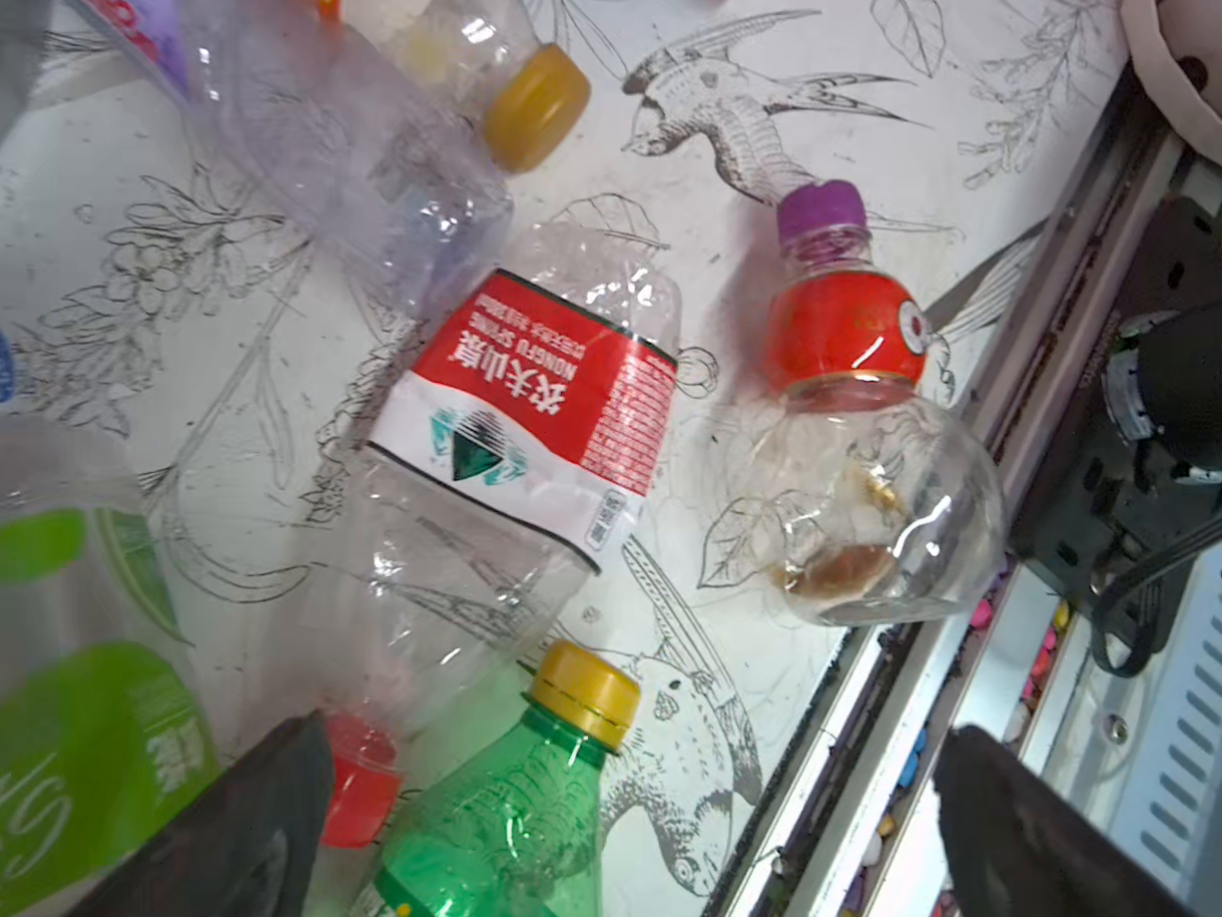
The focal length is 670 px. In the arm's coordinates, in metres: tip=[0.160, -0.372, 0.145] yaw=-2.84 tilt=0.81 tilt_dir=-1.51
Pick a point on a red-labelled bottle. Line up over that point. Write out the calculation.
Red-labelled bottle: pixel (540, 405)
Going straight down, the gripper lands at: (552, 688)
Error right in the picture ≈ -0.007 m
Error up in the picture ≈ 0.072 m
Picture right, in the arm's axes = (cos(yaw), sin(yaw)) = (cos(-2.84), sin(-2.84)) = (-0.955, -0.297)
Picture up, in the arm's axes = (-sin(yaw), cos(yaw)) = (0.297, -0.955)
Move = error right · picture right + error up · picture up = -0.007 · (-0.955, -0.297) + 0.072 · (0.297, -0.955) = (0.028, -0.067) m
Target = tip + move = (0.160, -0.372) + (0.028, -0.067) = (0.188, -0.439) m
Distance to move = √(0.028² + (-0.067)²) = 0.073 m
Lined up before moving (within 0.02 m)? 0.073 ≥ 0.02, so no
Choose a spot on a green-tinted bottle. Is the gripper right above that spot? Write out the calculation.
Green-tinted bottle: pixel (479, 841)
Going straight down, the gripper lands at: (552, 688)
Error right in the picture ≈ -0.017 m
Error up in the picture ≈ -0.032 m
Picture right, in the arm's axes = (cos(yaw), sin(yaw)) = (cos(-2.84), sin(-2.84)) = (-0.955, -0.297)
Picture up, in the arm's axes = (-sin(yaw), cos(yaw)) = (0.297, -0.955)
Move = error right · picture right + error up · picture up = -0.017 · (-0.955, -0.297) + (-0.032) · (0.297, -0.955) = (0.007, 0.036) m
Target = tip + move = (0.160, -0.372) + (0.007, 0.036) = (0.167, -0.336) m
Distance to move = √(0.007² + 0.036²) = 0.037 m
Lined up (within 0.02 m)? 0.037 ≥ 0.02, so no
